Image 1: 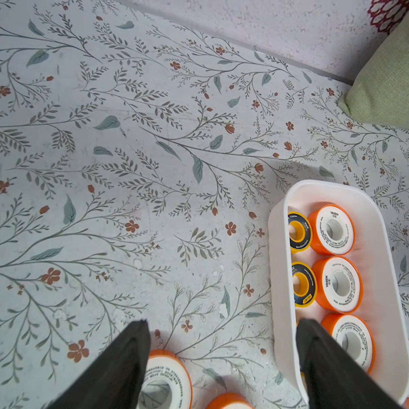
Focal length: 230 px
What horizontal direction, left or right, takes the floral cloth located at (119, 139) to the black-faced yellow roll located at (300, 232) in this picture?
Right.
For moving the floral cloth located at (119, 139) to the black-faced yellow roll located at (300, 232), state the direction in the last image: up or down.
Down.
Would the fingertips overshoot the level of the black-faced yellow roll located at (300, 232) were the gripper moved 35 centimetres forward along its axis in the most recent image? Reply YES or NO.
YES.
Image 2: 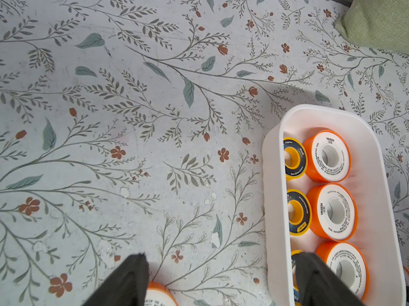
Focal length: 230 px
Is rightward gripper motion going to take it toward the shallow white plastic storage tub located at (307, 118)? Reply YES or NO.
YES.
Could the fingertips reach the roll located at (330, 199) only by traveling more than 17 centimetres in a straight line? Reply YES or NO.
YES.
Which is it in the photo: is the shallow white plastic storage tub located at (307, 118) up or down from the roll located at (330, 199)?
Up.
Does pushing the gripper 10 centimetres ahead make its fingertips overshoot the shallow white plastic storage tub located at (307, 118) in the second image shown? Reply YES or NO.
NO.
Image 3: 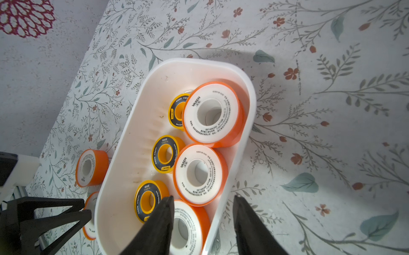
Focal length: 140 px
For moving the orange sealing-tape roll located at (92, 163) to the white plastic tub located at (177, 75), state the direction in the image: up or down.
Up.
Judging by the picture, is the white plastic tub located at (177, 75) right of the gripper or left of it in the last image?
Left.
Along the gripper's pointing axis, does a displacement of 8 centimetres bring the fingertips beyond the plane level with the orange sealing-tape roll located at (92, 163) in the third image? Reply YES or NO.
NO.
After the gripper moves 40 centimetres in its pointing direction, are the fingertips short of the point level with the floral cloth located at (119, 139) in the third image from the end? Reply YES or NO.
NO.
